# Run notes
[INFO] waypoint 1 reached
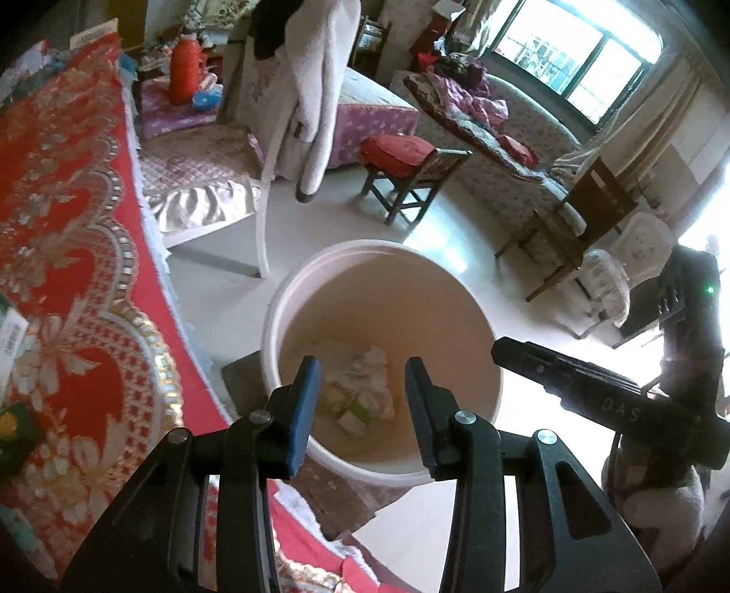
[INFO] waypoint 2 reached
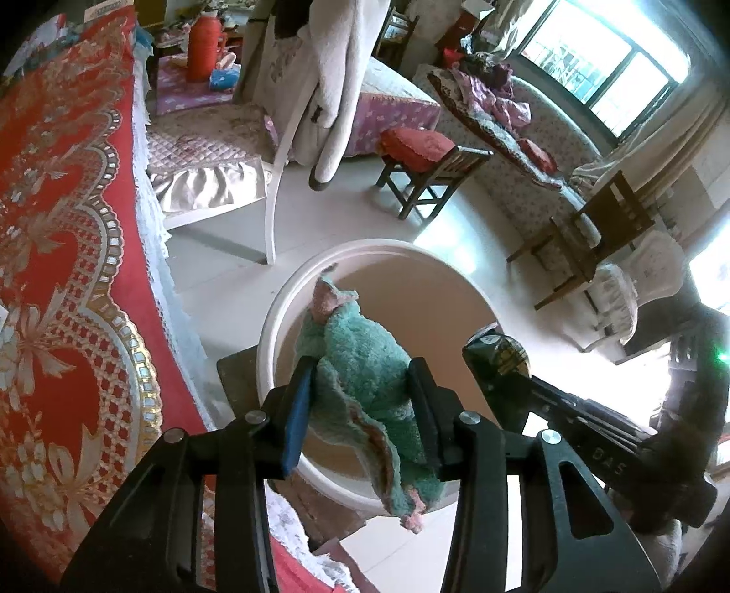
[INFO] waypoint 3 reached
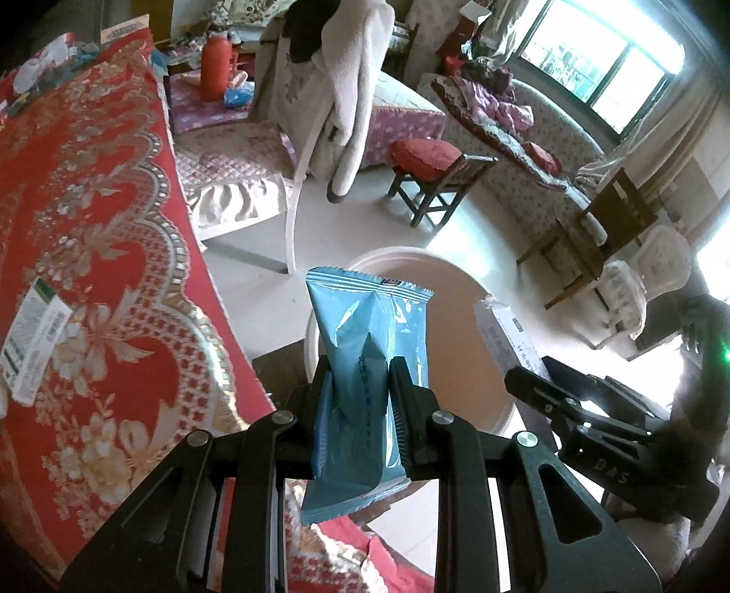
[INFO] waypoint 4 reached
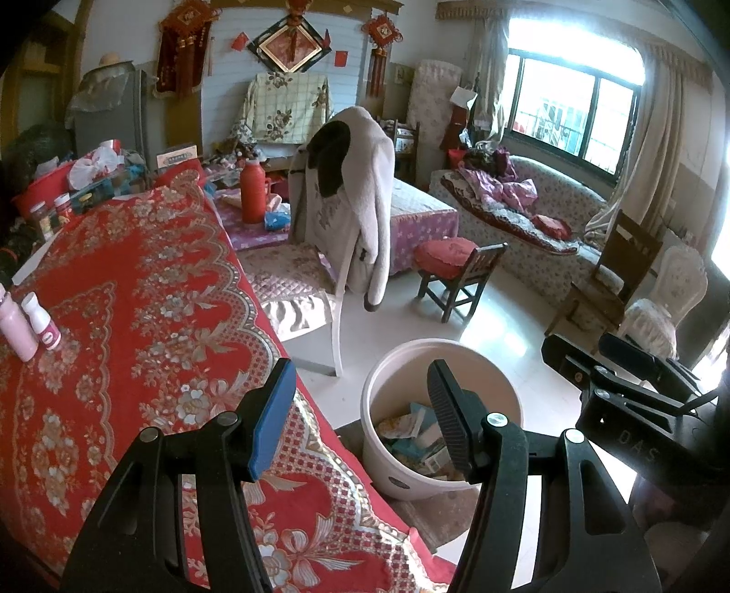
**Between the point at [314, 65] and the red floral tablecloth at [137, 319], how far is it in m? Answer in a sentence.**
They're about 3.01 m apart.

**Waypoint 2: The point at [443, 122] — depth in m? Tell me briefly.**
1.83 m.

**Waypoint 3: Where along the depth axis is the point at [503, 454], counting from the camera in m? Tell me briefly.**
Close to 0.06 m.

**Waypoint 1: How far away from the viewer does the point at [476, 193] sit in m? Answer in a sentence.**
It's about 1.91 m away.

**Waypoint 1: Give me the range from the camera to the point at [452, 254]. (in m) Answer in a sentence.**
The point at [452, 254] sits about 1.49 m away.

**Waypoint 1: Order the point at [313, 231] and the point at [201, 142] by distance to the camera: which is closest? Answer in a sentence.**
That would be the point at [201, 142].

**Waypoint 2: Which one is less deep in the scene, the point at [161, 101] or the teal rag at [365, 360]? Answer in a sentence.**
That would be the teal rag at [365, 360].

